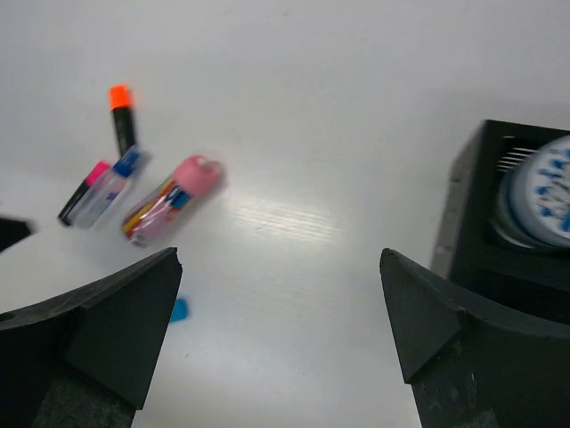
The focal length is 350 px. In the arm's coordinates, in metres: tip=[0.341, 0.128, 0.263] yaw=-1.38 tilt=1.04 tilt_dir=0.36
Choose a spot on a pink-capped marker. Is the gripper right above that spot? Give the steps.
Pink-capped marker: pixel (197, 176)
Going straight down, the gripper lands at: (351, 259)
Gap right in the image ~ -0.169 m
Gap up in the image ~ 0.095 m
Image right, in the arm's axes = (cos(yaw), sin(yaw)) = (cos(-1.38), sin(-1.38)) = (0.190, -0.982)
Image up, in the arm's axes = (-sin(yaw), cos(yaw)) = (0.982, 0.190)
Move = gap right * image right + gap up * image up = -0.169 * (0.190, -0.982) + 0.095 * (0.982, 0.190) = (0.061, 0.184) m
Goal = tip + move = (0.341, 0.128) + (0.061, 0.184) = (0.402, 0.312) m
Distance to move = sqrt(0.061**2 + 0.184**2) = 0.194 m
Lined up (within 0.02 m)? 0.194 >= 0.02, so no
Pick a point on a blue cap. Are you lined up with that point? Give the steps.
Blue cap: pixel (126, 165)
Going straight down, the gripper lands at: (351, 259)
Gap right in the image ~ -0.284 m
Gap up in the image ~ 0.119 m
Image right, in the arm's axes = (cos(yaw), sin(yaw)) = (cos(-1.38), sin(-1.38)) = (0.190, -0.982)
Image up, in the arm's axes = (-sin(yaw), cos(yaw)) = (0.982, 0.190)
Move = gap right * image right + gap up * image up = -0.284 * (0.190, -0.982) + 0.119 * (0.982, 0.190) = (0.063, 0.301) m
Goal = tip + move = (0.341, 0.128) + (0.063, 0.301) = (0.404, 0.429) m
Distance to move = sqrt(0.063**2 + 0.301**2) = 0.308 m
Lined up (within 0.02 m)? 0.308 >= 0.02, so no
